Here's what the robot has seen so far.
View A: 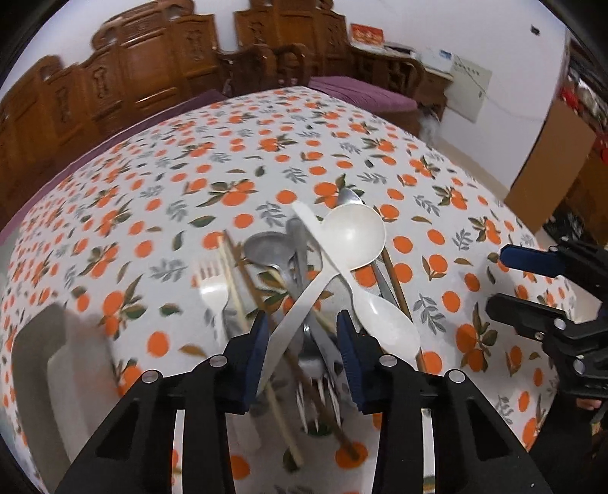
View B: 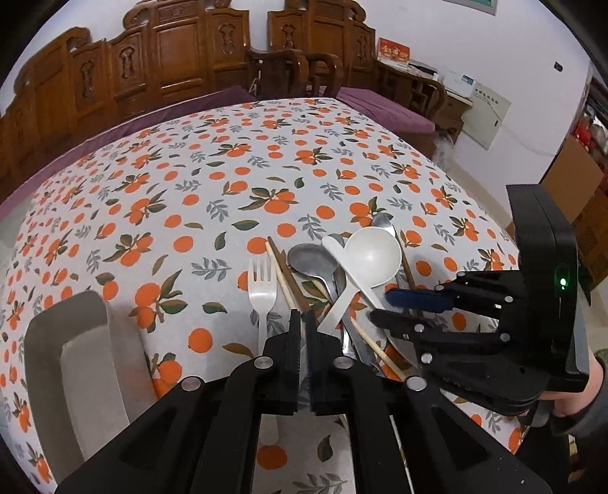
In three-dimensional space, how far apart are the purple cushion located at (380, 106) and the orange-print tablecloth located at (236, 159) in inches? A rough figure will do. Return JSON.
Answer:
{"result_in": 35}
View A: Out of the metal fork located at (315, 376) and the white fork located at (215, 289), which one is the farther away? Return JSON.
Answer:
{"result": "white fork"}
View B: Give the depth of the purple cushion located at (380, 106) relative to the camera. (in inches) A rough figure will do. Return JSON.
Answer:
{"result_in": 34}
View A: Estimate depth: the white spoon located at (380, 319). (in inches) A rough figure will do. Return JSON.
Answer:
{"result_in": 6}
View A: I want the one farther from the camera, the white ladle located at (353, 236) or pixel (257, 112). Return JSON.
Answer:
{"result": "pixel (257, 112)"}
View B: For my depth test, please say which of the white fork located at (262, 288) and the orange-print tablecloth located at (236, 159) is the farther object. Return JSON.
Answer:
{"result": "orange-print tablecloth"}
